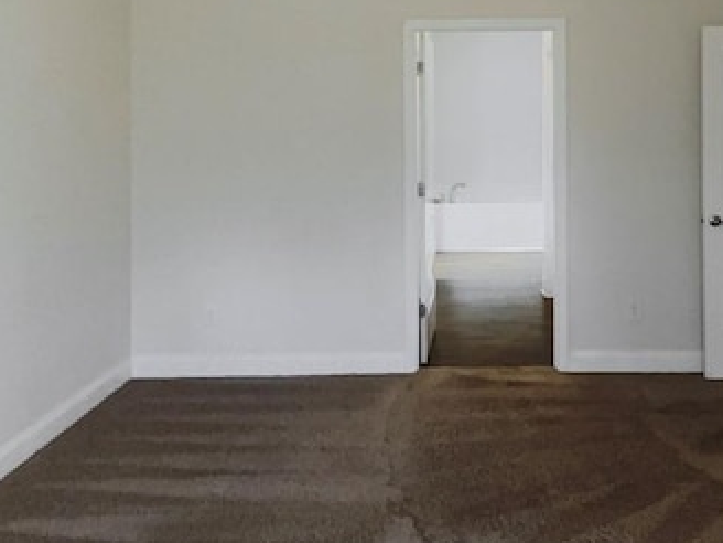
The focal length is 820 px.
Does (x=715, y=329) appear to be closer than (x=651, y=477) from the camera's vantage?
No

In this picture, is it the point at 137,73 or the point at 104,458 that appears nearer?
the point at 104,458

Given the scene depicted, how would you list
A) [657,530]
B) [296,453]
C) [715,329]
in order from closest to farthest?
[657,530] → [296,453] → [715,329]

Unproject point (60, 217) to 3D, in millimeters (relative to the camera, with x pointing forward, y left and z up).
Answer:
(4099, 1403, 265)

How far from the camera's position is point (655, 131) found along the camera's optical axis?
4.49 metres

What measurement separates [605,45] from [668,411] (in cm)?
205

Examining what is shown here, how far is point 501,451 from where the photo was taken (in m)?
3.61

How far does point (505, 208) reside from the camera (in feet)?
32.1

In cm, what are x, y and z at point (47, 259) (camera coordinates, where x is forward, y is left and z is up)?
(399, 142, 7)

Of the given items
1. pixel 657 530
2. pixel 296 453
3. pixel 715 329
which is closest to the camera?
pixel 657 530

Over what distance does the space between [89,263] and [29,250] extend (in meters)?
0.59

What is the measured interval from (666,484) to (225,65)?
3240 mm

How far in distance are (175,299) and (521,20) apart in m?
2.55

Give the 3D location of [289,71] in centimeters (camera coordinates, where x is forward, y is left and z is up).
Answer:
(471, 40, 114)

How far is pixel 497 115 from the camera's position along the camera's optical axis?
9642 millimetres

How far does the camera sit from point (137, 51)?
4810 millimetres

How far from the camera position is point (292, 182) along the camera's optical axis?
479cm

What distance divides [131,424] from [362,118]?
2.01 m

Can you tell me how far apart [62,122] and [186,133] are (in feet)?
2.83

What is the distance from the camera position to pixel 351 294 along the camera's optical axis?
4835mm

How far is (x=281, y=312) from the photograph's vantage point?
4.90m

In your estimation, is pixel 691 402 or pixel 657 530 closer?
pixel 657 530

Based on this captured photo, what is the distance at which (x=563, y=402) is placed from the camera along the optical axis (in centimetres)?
420
